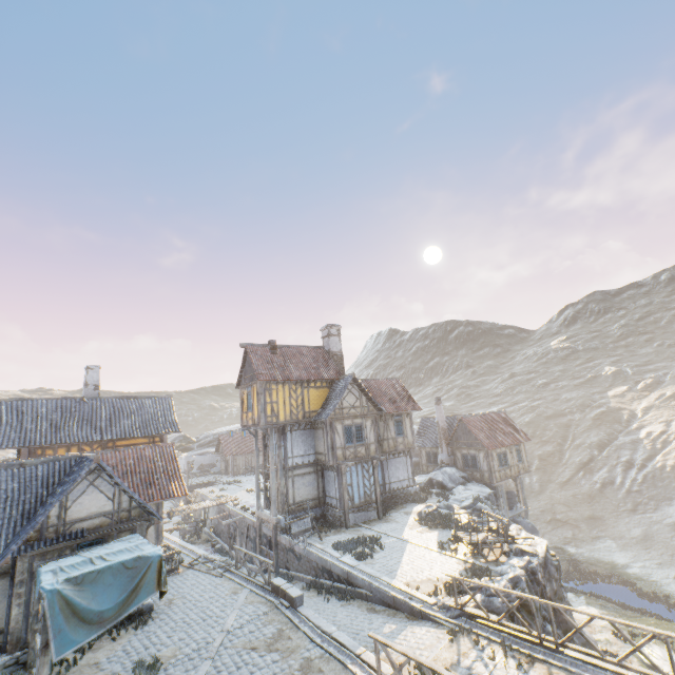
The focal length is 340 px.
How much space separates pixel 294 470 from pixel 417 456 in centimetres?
2173

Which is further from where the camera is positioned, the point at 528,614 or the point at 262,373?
the point at 262,373

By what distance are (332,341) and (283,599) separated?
1839 centimetres

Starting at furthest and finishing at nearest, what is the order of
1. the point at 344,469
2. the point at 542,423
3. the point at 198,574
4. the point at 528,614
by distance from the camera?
the point at 542,423 → the point at 344,469 → the point at 198,574 → the point at 528,614

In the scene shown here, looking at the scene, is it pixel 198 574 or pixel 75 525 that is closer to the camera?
pixel 75 525

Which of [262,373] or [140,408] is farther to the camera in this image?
[140,408]

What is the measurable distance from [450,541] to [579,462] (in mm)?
44054

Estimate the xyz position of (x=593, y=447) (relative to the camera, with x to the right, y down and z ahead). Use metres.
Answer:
(39.17, 16.88, 51.69)

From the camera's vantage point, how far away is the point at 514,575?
1377 centimetres

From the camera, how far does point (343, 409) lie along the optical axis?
24.1 metres

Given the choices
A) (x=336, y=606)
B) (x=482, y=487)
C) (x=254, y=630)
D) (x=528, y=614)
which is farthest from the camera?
(x=482, y=487)

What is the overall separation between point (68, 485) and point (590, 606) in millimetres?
35617

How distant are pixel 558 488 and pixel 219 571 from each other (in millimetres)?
48310

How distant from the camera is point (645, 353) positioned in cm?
7844

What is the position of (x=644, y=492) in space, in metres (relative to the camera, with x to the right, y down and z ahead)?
(36.92, 18.56, 40.53)

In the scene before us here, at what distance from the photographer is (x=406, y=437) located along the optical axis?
27656 mm

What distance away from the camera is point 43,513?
12.2m

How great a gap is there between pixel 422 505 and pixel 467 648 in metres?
16.0

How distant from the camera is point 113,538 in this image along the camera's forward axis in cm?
1373

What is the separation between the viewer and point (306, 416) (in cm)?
2438

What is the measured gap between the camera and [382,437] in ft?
87.0

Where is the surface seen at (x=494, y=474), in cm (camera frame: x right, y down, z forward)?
(1410, 1230, 3039)

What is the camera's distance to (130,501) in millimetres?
14609
